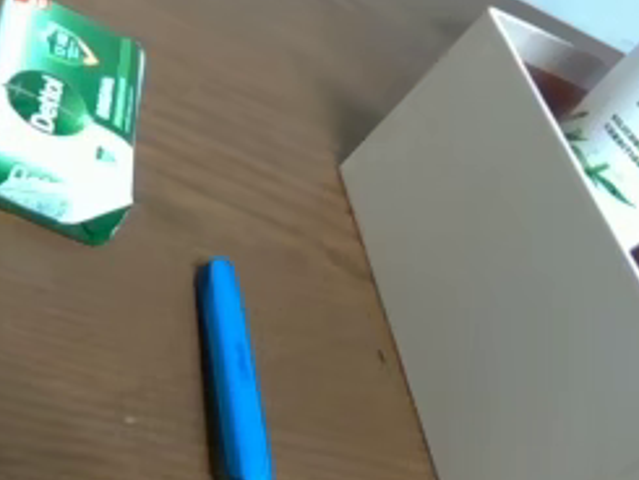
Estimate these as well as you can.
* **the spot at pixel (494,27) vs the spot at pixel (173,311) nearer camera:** The spot at pixel (173,311).
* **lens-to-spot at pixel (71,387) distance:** 9.1 inches.
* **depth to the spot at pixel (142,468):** 9.0 inches.
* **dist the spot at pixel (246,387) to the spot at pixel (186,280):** 2.1 inches.
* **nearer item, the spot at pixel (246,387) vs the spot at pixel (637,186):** The spot at pixel (246,387).
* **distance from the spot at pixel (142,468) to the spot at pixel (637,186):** 7.7 inches.
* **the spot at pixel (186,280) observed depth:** 11.3 inches.
